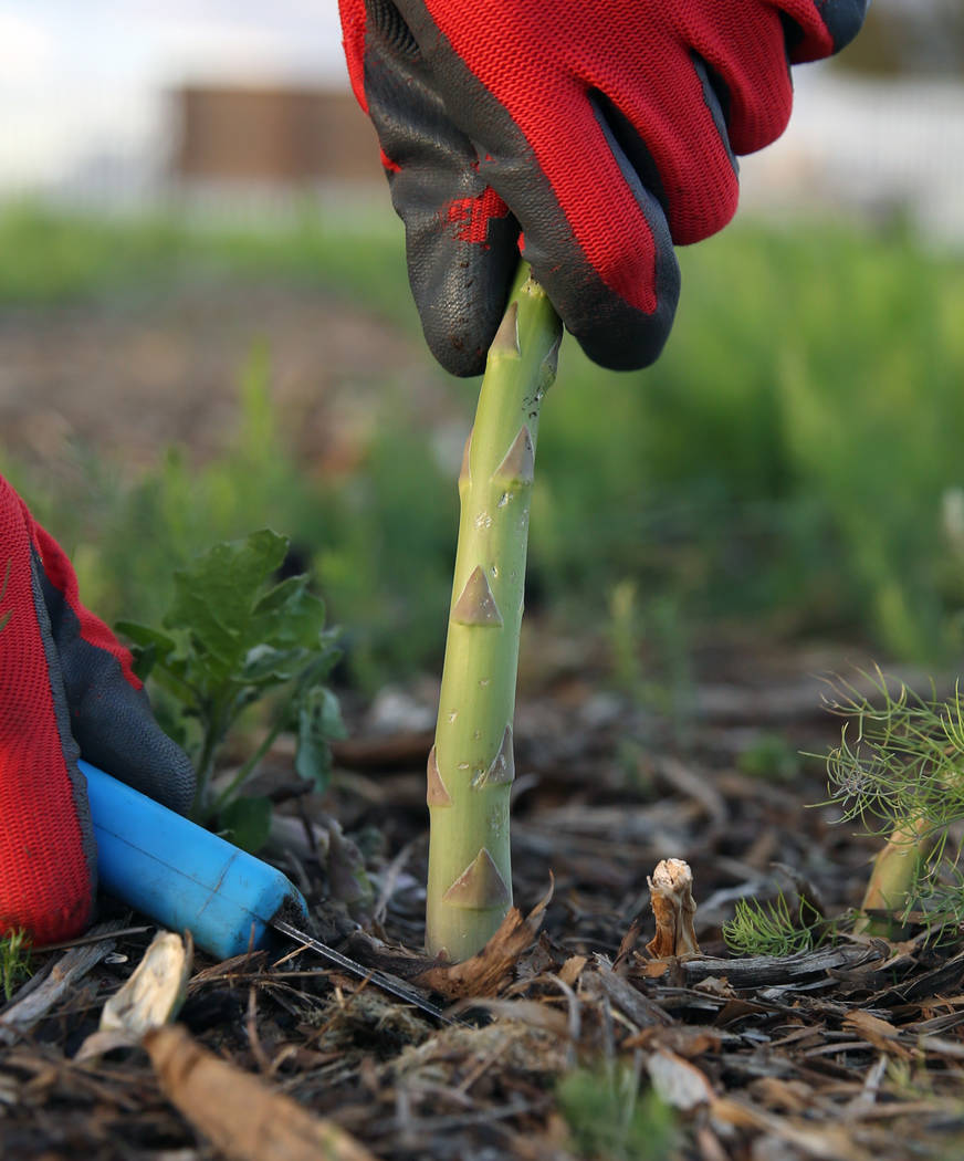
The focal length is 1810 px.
Operator: Estimate the camera's range to the broad green leaf at (224,598).
1. 26 inches
2. 18 inches
Robot: 2.
Operator: Could you estimate how far the blue tool handle at (184,871) is from the camera?
1. 10 inches
2. 16 inches
3. 24 inches
Robot: 2.
Operator: If I'm looking through this camera, how far away is the asparagus spear at (489,636)?
1. 16 inches
2. 8 inches
3. 4 inches
Robot: 1.
Operator: Length of the straight line joining the broad green leaf at (224,598) and the asparagus spear at (489,636)?
1. 5 inches
2. 2 inches
3. 3 inches
Robot: 3.
